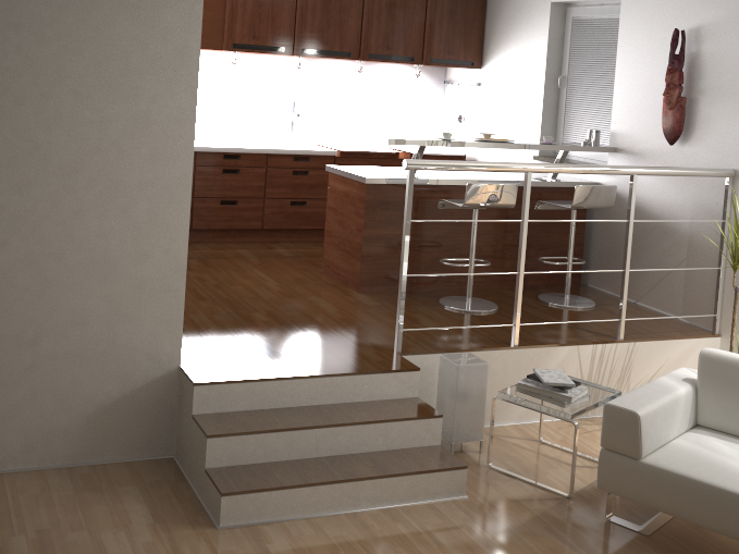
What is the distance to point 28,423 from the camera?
451 cm

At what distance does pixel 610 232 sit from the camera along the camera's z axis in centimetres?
719

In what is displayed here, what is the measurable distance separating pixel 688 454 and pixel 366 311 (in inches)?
88.5

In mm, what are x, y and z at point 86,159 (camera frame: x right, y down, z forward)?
(-1314, -536, 4333)

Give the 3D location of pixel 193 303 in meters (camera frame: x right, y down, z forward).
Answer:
(-1.09, 0.16, 5.95)

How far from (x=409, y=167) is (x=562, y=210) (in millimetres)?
2413

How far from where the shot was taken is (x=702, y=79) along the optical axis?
6.28 m

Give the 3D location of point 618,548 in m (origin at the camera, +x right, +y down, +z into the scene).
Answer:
(1.05, 1.13, 4.42)

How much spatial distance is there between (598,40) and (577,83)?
15.8 inches

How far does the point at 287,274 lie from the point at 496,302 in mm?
1485

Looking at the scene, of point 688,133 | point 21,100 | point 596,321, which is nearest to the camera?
point 21,100

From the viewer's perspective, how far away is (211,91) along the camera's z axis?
8160 mm

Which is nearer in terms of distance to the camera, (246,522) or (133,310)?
(246,522)

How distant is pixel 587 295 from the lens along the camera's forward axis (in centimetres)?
711

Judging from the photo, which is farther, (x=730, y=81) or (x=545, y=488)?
(x=730, y=81)

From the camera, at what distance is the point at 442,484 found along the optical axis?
4.68 metres

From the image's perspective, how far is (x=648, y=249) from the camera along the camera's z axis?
6847 mm

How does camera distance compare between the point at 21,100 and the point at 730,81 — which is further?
the point at 730,81

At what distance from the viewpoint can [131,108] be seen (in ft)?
14.3

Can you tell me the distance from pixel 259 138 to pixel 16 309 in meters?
4.36

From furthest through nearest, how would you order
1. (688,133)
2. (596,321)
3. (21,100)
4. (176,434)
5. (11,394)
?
(688,133)
(596,321)
(176,434)
(11,394)
(21,100)

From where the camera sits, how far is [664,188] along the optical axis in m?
6.66

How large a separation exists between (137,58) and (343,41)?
12.5 ft
